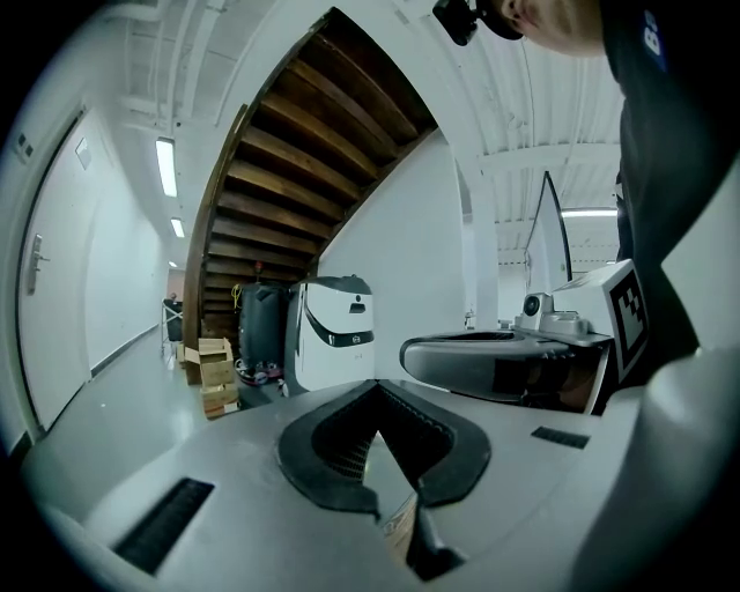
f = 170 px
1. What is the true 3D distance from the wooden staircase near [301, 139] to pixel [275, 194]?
approx. 0.51m
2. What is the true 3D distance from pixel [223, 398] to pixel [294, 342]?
approx. 0.71m
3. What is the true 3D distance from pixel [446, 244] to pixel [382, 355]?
approx. 1.07m
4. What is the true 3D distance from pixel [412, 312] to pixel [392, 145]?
approx. 1.54m
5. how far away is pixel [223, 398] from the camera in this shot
approx. 0.95m
